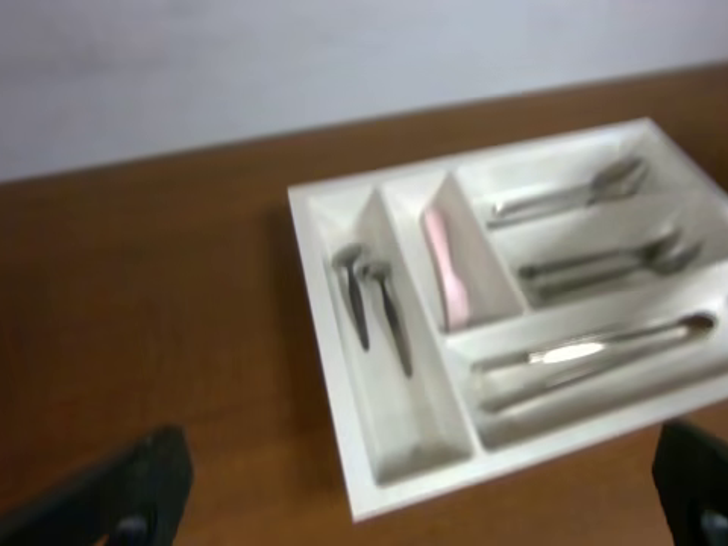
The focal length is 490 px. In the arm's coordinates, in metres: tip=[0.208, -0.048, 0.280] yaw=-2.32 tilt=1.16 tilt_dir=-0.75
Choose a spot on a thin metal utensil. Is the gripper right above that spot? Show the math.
Thin metal utensil: at (375, 270)
Where the gripper would land: below the picture
Offset right in the picture ≈ -0.051 m
Offset up in the picture ≈ 0.283 m
Picture right, in the arm's axes = (cos(yaw), sin(yaw)) = (cos(-2.32), sin(-2.32)) = (-0.681, -0.732)
Picture up, in the arm's axes = (-sin(yaw), cos(yaw)) = (0.732, -0.681)
Move = offset right × picture right + offset up × picture up = -0.051 × (-0.681, -0.732) + 0.283 × (0.732, -0.681) = (0.242, -0.155) m
Target = tip + move = (0.208, -0.048) + (0.242, -0.155) = (0.450, -0.203) m
Length of the move = √(0.242² + (-0.155)²) = 0.287 m
Lined up (within 0.02 m)? 0.287 ≥ 0.02, so no
